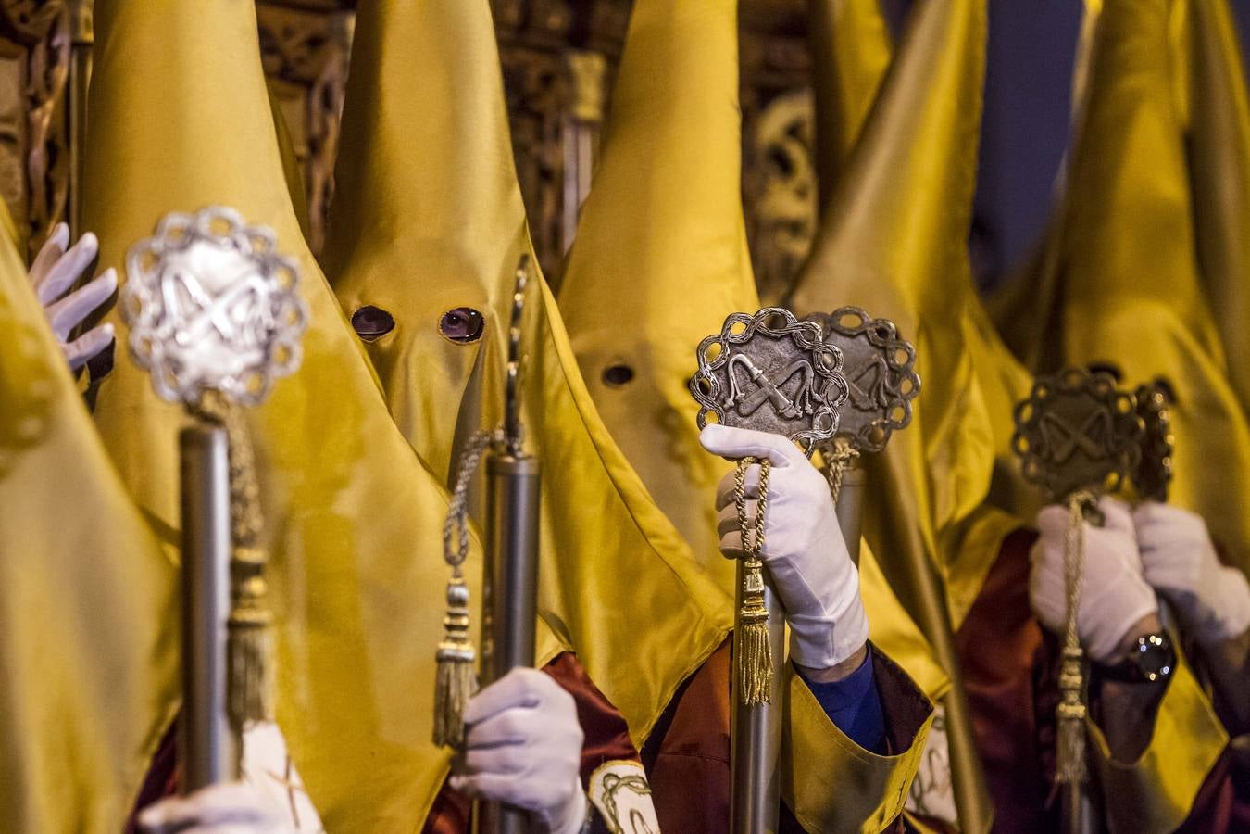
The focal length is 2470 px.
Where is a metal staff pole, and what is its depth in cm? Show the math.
Pixel: (206, 611)
Opposite edges: (206, 425), (206, 786)
Apparent size = 786 - 425 = 361 px
True size ≈ 18.5 cm
Distance = focal length · true size / apparent size = 2470 · 18.5 / 361 = 126.6 cm
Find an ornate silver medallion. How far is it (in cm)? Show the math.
Pixel: (211, 307)
Opposite edges: (174, 214), (254, 404)
Apparent size = √((254 - 174)² + (404 - 214)²) = 206 px
True size ≈ 10.7 cm
Distance = focal length · true size / apparent size = 2470 · 10.7 / 206 = 128.3 cm
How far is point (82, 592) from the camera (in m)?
1.371
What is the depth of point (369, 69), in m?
1.787
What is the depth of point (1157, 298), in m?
2.322
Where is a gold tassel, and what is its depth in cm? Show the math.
Pixel: (456, 616)
Opposite edges: (446, 744), (471, 436)
Apparent size = √((471 - 446)² + (744 - 436)²) = 309 px
True size ≈ 17.2 cm
Distance = focal length · true size / apparent size = 2470 · 17.2 / 309 = 137.5 cm
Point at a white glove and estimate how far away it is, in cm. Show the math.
Pixel: (793, 545)
Opposite edges: (742, 430), (846, 658)
Apparent size = √((846 - 742)² + (658 - 430)²) = 251 px
True size ≈ 16.6 cm
Distance = focal length · true size / apparent size = 2470 · 16.6 / 251 = 163.4 cm
